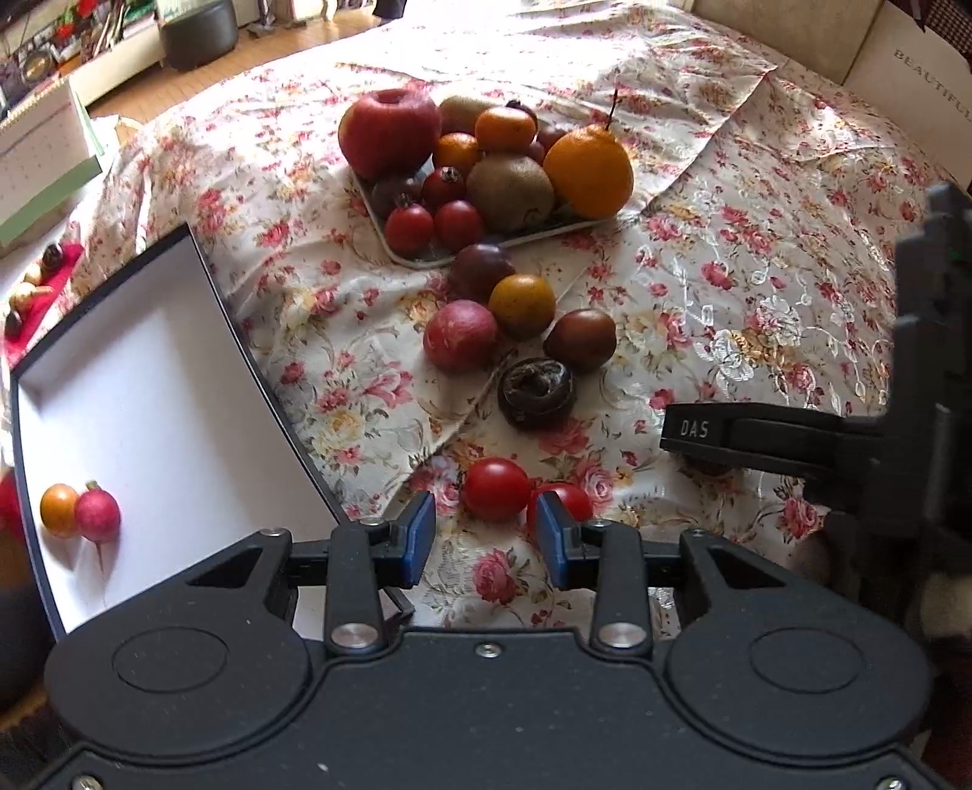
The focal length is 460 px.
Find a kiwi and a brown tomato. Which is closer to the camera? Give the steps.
Kiwi: pixel (511, 192), depth ≈ 27.4 cm
Brown tomato: pixel (579, 339), depth ≈ 24.1 cm
Compare the depths: 24.1 < 27.4
Closer: brown tomato
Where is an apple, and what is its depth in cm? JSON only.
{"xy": [389, 131], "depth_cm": 26.0}
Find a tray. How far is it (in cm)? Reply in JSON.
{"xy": [431, 260], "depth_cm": 28.0}
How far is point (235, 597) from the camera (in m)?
0.064
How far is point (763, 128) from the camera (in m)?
0.455
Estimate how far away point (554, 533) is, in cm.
10.7
